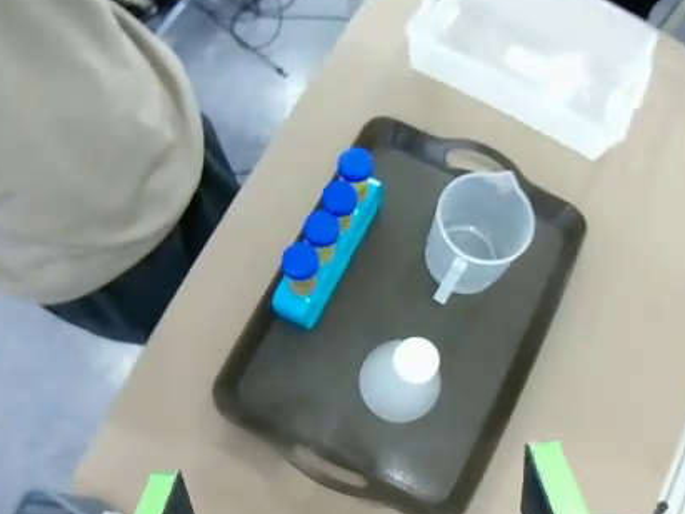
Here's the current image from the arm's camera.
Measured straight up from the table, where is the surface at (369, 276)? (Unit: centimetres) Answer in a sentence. Its height is 0.0 centimetres.
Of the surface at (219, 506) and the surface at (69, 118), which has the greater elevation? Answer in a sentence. The surface at (69, 118) is higher.
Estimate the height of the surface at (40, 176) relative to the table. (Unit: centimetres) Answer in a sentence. Its height is 16.7 centimetres.
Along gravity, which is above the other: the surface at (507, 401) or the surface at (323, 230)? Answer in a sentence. It's the surface at (323, 230).
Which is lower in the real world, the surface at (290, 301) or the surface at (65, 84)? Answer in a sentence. It's the surface at (290, 301).
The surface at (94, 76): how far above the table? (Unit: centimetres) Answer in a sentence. Its height is 19.8 centimetres.
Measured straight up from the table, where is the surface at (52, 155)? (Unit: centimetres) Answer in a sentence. It's 17.3 centimetres up.
